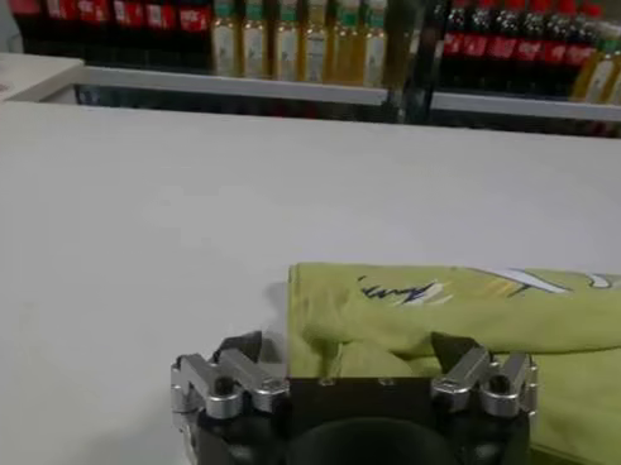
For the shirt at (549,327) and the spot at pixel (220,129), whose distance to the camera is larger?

The spot at pixel (220,129) is more distant.

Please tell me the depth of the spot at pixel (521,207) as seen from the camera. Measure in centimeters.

Estimated at 41.0 cm.

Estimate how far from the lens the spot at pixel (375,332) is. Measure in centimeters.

23.6 cm or so.

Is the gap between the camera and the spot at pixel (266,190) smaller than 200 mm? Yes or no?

No

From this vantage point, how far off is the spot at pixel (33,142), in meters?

It's about 0.442 m away.

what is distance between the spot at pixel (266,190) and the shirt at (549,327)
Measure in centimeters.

The distance is about 25.7 cm.

